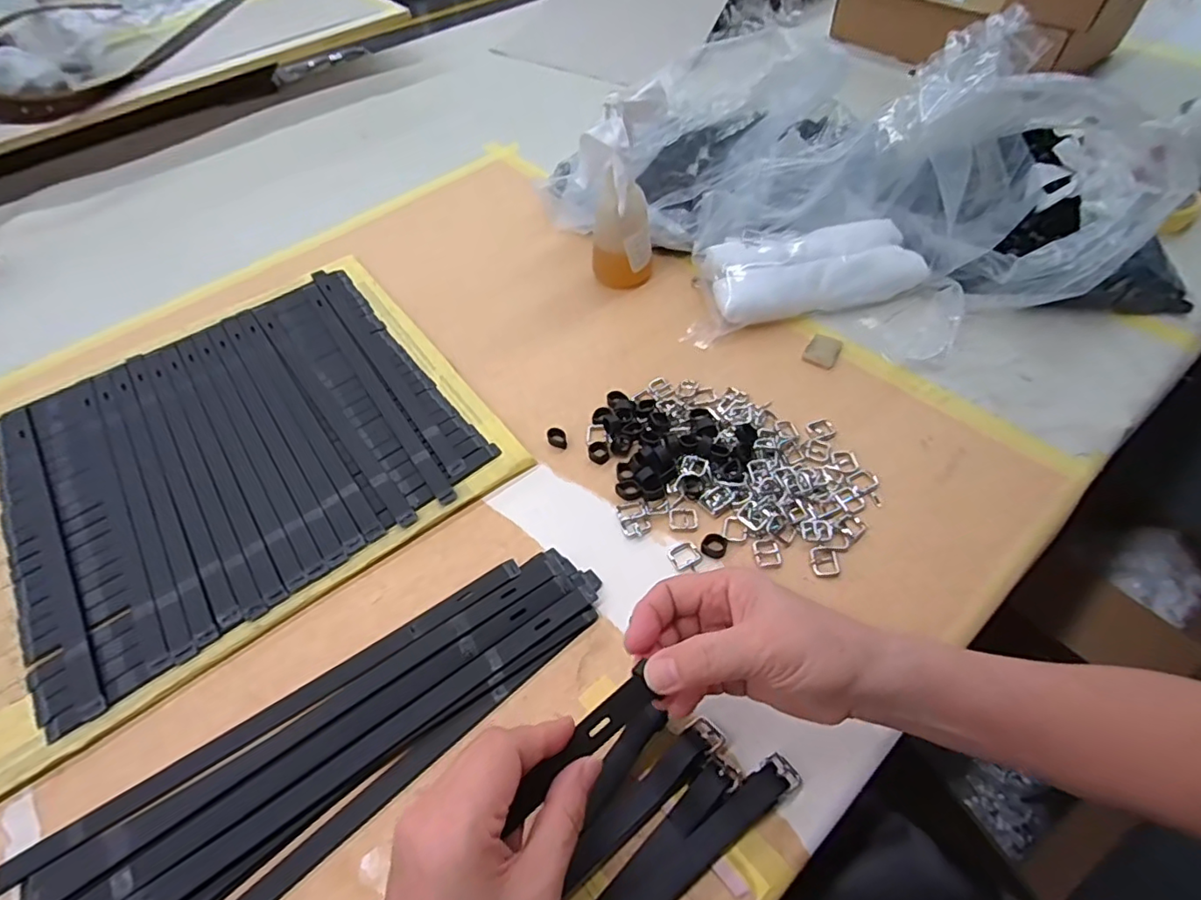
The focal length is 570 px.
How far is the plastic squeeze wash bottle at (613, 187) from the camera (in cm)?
57.7
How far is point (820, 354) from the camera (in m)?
0.536
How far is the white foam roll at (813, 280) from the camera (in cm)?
57.3
